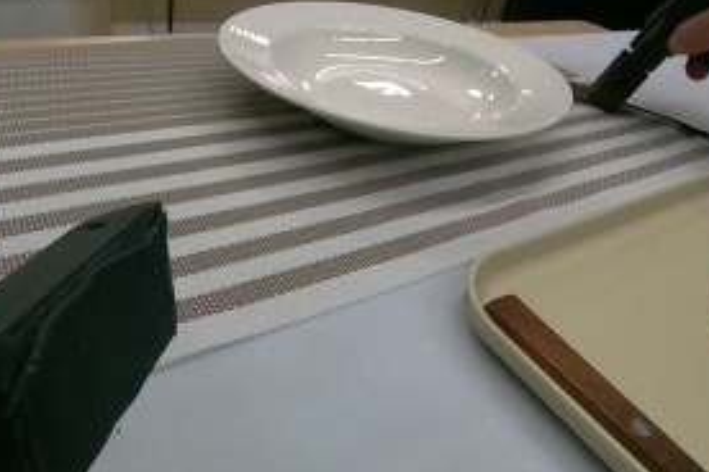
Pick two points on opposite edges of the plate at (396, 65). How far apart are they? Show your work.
True span ≈ 19.9 cm
Edges: (220, 45), (570, 103)
Apparent span = √((570 − 220)² + (103 − 45)²) = 355 px
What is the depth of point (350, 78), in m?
0.372
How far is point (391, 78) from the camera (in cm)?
38.6
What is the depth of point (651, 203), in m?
0.291
